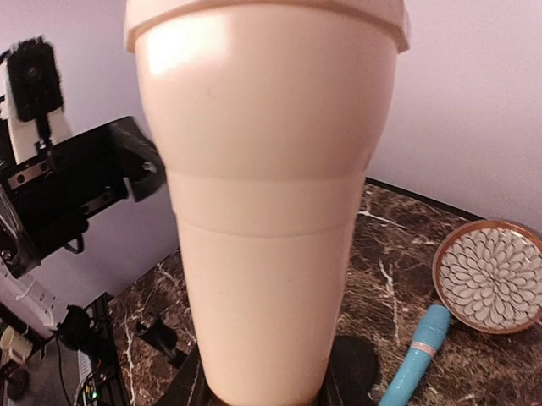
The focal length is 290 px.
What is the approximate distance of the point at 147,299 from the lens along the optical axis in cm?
64.6

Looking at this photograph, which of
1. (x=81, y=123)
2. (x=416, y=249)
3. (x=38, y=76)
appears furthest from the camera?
(x=81, y=123)

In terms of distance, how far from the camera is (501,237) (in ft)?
1.210

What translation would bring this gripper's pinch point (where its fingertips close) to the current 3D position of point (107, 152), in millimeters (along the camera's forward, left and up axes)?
(107, 121, 91)

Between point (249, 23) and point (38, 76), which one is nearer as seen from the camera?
point (249, 23)

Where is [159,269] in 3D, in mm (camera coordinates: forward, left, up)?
(727, 276, -175)

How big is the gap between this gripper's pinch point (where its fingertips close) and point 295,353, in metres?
0.034

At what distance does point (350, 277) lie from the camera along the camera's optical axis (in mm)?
484

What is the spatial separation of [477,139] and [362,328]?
35.9 centimetres

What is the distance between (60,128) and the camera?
180 millimetres

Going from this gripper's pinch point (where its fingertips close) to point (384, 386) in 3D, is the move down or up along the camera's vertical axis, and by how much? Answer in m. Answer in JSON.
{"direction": "down", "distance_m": 0.193}

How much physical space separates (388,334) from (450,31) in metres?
0.455

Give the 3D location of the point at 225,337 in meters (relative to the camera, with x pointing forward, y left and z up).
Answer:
(0.063, 0.009, -0.032)

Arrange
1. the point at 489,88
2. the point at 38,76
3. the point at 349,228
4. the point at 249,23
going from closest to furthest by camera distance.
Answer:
1. the point at 249,23
2. the point at 349,228
3. the point at 38,76
4. the point at 489,88

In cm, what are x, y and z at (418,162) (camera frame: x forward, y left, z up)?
(52.7, -31.5, 8.3)

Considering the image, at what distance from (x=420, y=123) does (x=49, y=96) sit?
1.783 feet

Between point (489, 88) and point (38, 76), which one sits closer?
point (38, 76)

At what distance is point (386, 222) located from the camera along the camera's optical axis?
0.545 m

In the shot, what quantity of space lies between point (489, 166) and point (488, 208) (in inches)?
3.68

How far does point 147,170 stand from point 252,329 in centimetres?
17.0

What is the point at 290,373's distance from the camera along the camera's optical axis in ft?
0.218

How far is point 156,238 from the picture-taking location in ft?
2.531

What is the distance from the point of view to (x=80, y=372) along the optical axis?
51.8 cm

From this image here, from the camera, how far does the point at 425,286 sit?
402 millimetres

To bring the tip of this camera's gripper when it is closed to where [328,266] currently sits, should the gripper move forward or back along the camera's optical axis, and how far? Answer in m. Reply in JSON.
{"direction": "back", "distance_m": 0.033}

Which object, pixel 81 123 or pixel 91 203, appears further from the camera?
pixel 81 123
